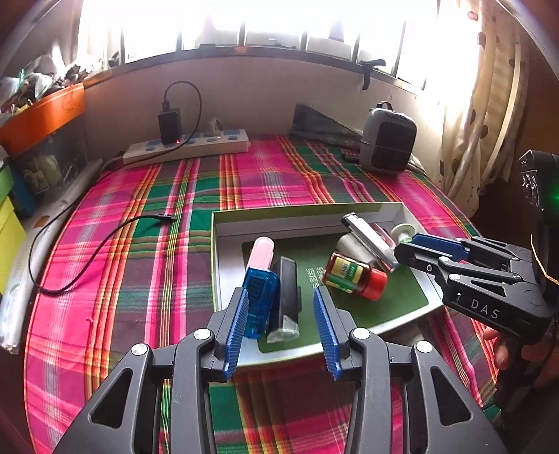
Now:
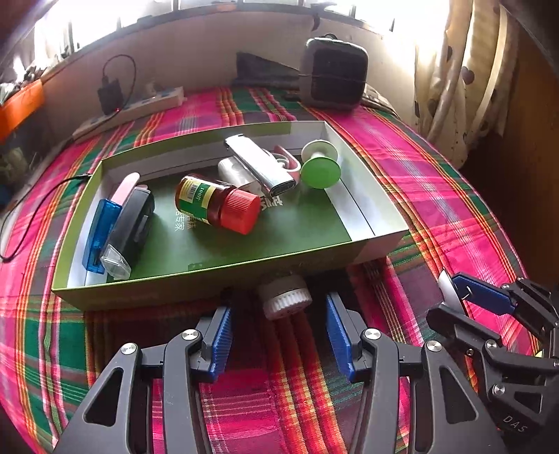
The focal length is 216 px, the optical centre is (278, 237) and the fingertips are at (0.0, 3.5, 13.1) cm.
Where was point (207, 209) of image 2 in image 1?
[357, 284]
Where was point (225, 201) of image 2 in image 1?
[371, 278]
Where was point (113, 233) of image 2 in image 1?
[284, 304]
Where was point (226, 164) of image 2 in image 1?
[348, 240]
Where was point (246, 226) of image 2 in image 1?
[379, 295]
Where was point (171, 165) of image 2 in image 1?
[283, 228]
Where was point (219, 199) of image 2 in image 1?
[365, 276]
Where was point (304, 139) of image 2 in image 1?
[386, 216]
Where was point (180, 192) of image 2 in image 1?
[333, 268]
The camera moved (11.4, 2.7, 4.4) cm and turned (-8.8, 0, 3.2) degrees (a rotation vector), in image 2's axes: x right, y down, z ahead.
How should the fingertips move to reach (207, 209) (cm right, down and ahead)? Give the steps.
Match in image 1: (357, 284)
Lens distortion: small
With the camera's turn undone = (357, 284) rotated by (8.8, 0, -3.2) degrees = (357, 246)
Shift in x = 357 - 207 = 150 px
Pixels from centre = 357 - 278 = 79 px
Depth = (focal length · move right - pixels from centre · move ahead) / shift = (216 · 11.4 - 79 · 4.4) / 150 = (2462.4 - 347.6) / 150 = 2114.8 / 150 = 14.1 cm
Right of the camera ≈ -4.9 cm
Down from the camera ≈ -1.9 cm
Offset = (right, down, depth) - fingertips = (-4.9, -1.9, 14.1) - (0.0, 3.5, 13.1) = (-4.9, -5.4, 1.0) cm
Would closing now pinch that exact spot? no
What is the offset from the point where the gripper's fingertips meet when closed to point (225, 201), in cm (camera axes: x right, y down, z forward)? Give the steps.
Match in image 1: (371, 278)
Lens distortion: small
With the camera's turn undone = (371, 278) rotated by (8.8, 0, -3.2) degrees = (371, 239)
Shift in x = 371 - 225 = 146 px
Pixels from centre = 371 - 278 = 93 px
Depth = (focal length · move right - pixels from centre · move ahead) / shift = (216 · 11.4 - 93 · 4.4) / 146 = (2462.4 - 409.2) / 146 = 2053.2 / 146 = 14.1 cm
Right of the camera ≈ -3.6 cm
Down from the camera ≈ -2.4 cm
Offset = (right, down, depth) - fingertips = (-3.6, -2.4, 14.1) - (0.0, 3.5, 13.1) = (-3.6, -5.9, 1.0) cm
Would closing now pinch that exact spot? no
